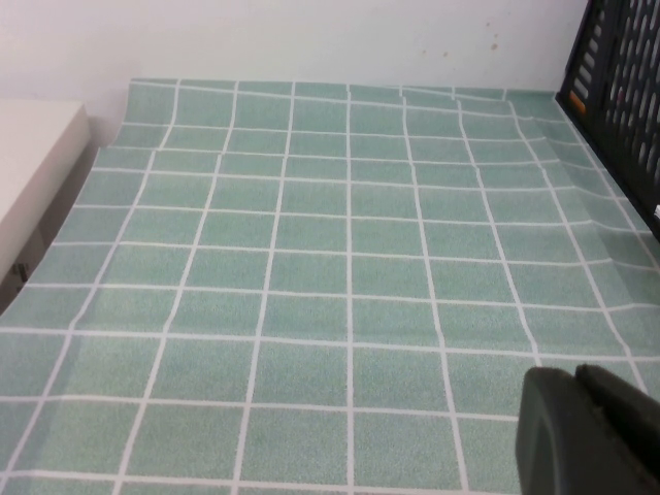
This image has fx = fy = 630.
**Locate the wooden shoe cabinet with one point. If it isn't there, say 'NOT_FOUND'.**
NOT_FOUND

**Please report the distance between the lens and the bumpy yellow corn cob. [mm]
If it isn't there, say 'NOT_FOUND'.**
NOT_FOUND

